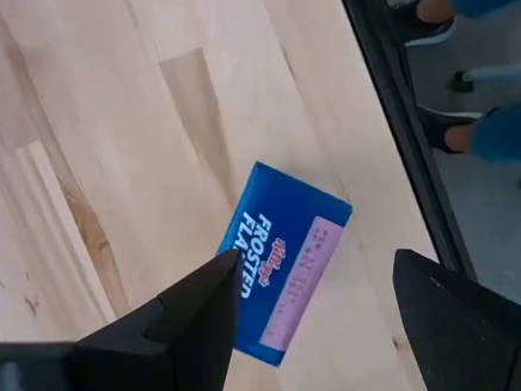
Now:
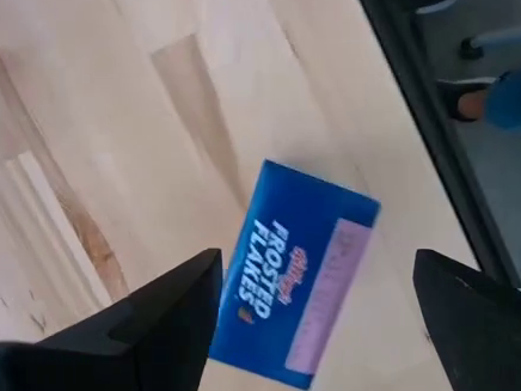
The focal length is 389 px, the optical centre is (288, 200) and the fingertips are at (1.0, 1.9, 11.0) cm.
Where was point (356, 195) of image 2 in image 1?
[333, 198]
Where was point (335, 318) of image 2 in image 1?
[307, 302]
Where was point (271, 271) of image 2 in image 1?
[254, 257]
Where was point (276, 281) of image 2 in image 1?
[258, 266]
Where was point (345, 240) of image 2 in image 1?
[320, 236]
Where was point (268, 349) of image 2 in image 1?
[246, 326]
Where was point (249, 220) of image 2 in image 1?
[238, 212]
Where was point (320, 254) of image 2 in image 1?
[298, 245]
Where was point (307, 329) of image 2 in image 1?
[282, 310]
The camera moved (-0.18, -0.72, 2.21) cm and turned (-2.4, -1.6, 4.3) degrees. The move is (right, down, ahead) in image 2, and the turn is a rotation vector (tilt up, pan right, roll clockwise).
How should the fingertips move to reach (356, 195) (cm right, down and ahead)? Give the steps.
Same point in image 1: (333, 198)
Lens distortion: small
With the camera's turn undone = (333, 198) rotated by (2.4, 1.6, -4.3) degrees = (343, 178)
Parallax in y = 178 - 195 = -17 px
Pixels from centre = 178 - 200 = -22 px
Depth = (focal length * move down - pixels from centre * move ahead) / parallax = (389 * (-0.72) - (-22) * 2.21) / (-17) = (-280.08 - (-48.62)) / (-17) = -231.46 / (-17) = 13.6 cm
Right of the camera = (x - centre x) * depth / focal length = (356 - 288) * 13.6 / 389 = 2.4 cm
Down from the camera = (y - centre y) * depth / focal length = (195 - 200) * 13.6 / 389 = -0.2 cm
From the fingertips = (right, down, depth) - fingertips = (2.4, -0.2, 13.6) - (1.0, 1.9, 11.0) = (1.4, -2.1, 2.6) cm
Would the fingertips close on that exact spot? no
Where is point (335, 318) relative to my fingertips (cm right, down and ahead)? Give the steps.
Same point in image 1: (307, 302)
Lens distortion: small
With the camera's turn undone = (307, 302) rotated by (2.4, 1.6, -4.3) degrees = (325, 283)
Parallax in y = 283 - 318 = -35 px
Pixels from centre = 283 - 200 = 83 px
Depth = (focal length * move down - pixels from centre * move ahead) / parallax = (389 * (-0.72) - 83 * 2.21) / (-35) = (-280.08 - 183.43) / (-35) = -463.51 / (-35) = 13.2 cm
Right of the camera = (x - centre x) * depth / focal length = (335 - 288) * 13.2 / 389 = 1.6 cm
Down from the camera = (y - centre y) * depth / focal length = (318 - 200) * 13.2 / 389 = 4.0 cm
From the fingertips = (right, down, depth) - fingertips = (1.6, 4.0, 13.2) - (1.0, 1.9, 11.0) = (0.6, 2.1, 2.2) cm
Would the fingertips close on that exact spot? no
